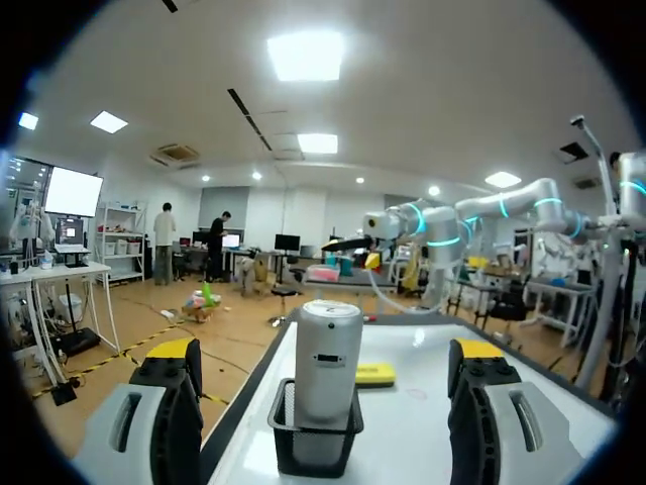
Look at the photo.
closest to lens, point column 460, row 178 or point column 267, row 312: point column 267, row 312
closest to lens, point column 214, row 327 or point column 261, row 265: point column 214, row 327
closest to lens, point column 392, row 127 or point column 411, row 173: point column 392, row 127
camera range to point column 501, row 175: 2.92m
